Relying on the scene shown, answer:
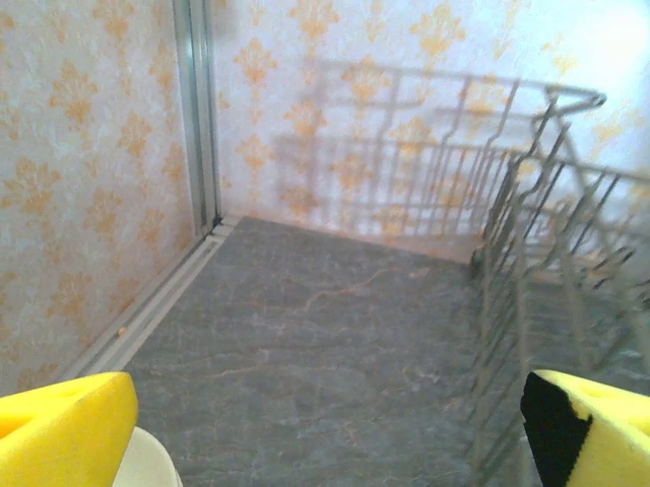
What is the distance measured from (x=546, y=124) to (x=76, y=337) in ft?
1.920

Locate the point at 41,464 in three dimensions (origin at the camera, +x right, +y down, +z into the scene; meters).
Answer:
(-0.047, 0.037, 0.067)

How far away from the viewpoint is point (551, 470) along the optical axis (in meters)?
0.082

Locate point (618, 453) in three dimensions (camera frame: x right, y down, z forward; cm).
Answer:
(4.8, 3.3, 6.4)

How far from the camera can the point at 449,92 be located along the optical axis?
474 mm

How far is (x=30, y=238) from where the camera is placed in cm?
34.9

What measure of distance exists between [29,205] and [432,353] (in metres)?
0.412

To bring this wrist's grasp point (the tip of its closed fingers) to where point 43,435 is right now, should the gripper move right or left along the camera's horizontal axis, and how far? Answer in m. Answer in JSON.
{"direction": "left", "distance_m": 0.048}

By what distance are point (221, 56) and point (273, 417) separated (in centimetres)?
44.2

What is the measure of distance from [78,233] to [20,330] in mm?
102

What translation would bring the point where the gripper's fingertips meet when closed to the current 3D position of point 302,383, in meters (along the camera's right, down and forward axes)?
(-0.019, 0.101, 0.296)

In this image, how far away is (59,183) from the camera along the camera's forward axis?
0.364 metres

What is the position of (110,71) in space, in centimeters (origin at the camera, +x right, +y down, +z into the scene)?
(-20.8, -17.2, 39.3)

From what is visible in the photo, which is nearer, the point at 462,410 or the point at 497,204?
the point at 462,410

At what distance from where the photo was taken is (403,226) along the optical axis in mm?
584

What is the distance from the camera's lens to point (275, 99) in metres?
0.532

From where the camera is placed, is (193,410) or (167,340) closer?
(193,410)

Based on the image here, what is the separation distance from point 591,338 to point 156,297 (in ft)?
1.722

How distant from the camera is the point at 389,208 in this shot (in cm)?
57.4

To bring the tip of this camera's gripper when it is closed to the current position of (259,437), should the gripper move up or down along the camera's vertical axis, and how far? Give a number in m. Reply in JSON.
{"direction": "down", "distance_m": 0.131}

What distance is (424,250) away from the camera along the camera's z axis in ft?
1.933

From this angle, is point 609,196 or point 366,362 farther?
point 609,196

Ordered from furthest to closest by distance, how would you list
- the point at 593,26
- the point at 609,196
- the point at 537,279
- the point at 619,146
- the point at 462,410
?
the point at 537,279, the point at 609,196, the point at 619,146, the point at 593,26, the point at 462,410

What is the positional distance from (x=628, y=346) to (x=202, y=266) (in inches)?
20.70

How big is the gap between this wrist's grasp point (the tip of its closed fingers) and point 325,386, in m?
0.312

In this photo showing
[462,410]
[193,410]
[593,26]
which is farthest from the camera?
[593,26]

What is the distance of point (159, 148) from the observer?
50.2 centimetres
